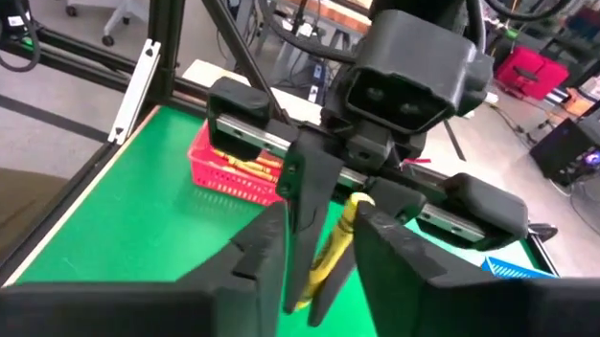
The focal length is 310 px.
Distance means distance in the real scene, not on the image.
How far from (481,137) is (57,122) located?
3346 mm

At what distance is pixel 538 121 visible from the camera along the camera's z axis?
404.5 cm

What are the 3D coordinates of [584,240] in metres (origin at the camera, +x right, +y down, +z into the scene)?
(2.136, 0.545, 2.359)

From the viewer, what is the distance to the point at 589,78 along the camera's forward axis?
4484 mm

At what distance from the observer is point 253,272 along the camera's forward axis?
0.06 meters

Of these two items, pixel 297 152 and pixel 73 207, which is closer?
pixel 297 152

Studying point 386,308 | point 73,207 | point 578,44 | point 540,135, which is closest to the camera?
point 386,308

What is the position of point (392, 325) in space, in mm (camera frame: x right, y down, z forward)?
(22, 37, 74)

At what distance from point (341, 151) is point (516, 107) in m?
4.93

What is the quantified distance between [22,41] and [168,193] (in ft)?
1.15

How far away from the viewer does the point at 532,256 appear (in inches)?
22.72

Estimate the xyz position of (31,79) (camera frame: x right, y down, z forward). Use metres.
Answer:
(-1.322, -0.435, 1.497)

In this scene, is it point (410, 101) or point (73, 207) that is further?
point (73, 207)

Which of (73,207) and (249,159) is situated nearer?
(249,159)

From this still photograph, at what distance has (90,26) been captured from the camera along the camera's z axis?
6.570 ft

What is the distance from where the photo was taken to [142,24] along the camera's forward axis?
221.5 centimetres

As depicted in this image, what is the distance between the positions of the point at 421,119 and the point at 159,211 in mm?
323

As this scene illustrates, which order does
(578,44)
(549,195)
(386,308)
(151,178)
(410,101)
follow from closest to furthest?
(386,308) < (410,101) < (151,178) < (549,195) < (578,44)

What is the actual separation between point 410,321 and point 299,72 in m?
2.32

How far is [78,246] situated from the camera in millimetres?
309

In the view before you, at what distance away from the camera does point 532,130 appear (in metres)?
3.67

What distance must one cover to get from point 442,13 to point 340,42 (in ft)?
8.08

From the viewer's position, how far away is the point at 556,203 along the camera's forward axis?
263.9 cm
